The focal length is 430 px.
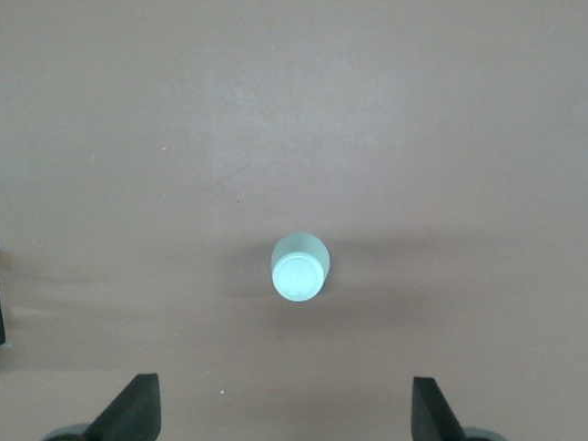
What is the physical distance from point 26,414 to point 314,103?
566mm

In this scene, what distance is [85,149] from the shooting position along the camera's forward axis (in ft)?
1.79

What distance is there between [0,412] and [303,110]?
572 millimetres

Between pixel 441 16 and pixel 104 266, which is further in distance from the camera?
pixel 104 266

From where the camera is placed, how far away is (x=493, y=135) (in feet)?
1.70

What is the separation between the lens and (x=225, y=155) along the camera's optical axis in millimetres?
538

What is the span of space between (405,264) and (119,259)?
0.37 metres

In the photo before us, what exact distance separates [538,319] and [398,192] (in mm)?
253

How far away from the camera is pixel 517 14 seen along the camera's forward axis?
499 mm

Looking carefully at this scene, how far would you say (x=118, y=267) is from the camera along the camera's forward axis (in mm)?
563

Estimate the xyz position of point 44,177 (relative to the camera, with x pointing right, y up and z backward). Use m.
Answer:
(-0.311, 0.053, -0.554)

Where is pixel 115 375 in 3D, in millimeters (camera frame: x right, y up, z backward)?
(-237, -207, -580)

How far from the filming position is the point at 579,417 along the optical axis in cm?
55.2

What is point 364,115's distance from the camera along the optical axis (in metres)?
0.52

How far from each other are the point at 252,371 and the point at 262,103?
34.7 centimetres

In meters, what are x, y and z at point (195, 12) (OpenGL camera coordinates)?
(-0.116, 0.247, -0.520)

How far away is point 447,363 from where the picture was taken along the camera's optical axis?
0.55 meters

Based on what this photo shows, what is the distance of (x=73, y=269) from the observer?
566 millimetres

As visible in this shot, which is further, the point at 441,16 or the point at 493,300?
the point at 493,300

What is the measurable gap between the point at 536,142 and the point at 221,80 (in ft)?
1.29
